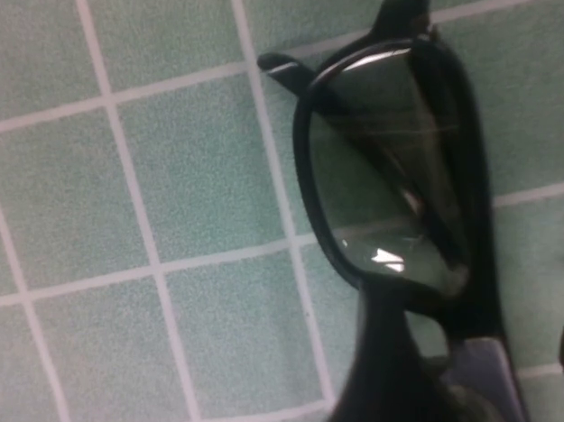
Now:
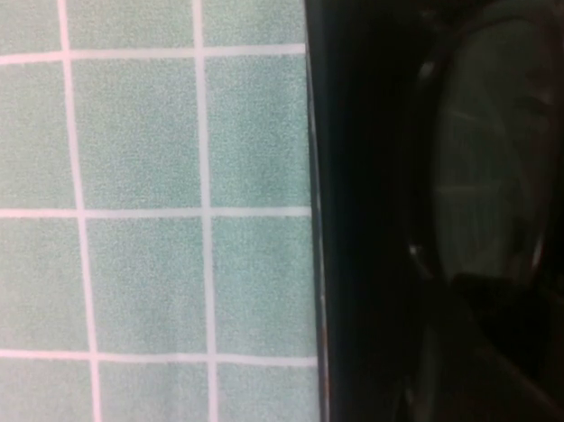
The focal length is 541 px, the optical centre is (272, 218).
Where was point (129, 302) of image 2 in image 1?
out of view
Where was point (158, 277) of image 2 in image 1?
out of view
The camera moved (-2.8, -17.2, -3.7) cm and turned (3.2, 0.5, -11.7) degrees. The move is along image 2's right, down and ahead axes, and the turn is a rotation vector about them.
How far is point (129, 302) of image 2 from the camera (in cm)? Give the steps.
In image 1: out of view, so can't triangulate
Depth ≈ 17.5 cm
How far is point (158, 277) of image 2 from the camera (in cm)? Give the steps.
In image 1: out of view, so can't triangulate
Depth ≈ 17.3 cm
